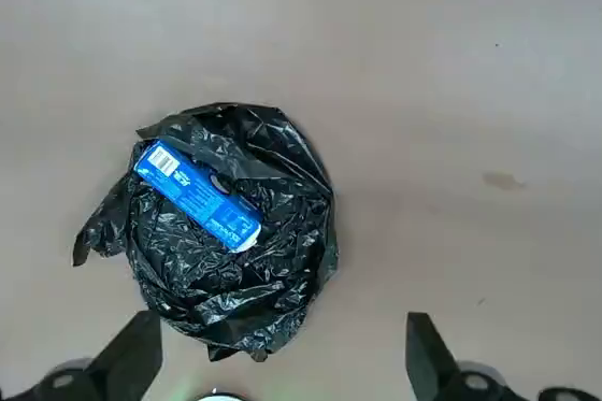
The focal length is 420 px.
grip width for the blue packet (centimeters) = 5.6
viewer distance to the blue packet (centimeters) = 56.4
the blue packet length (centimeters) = 18.7
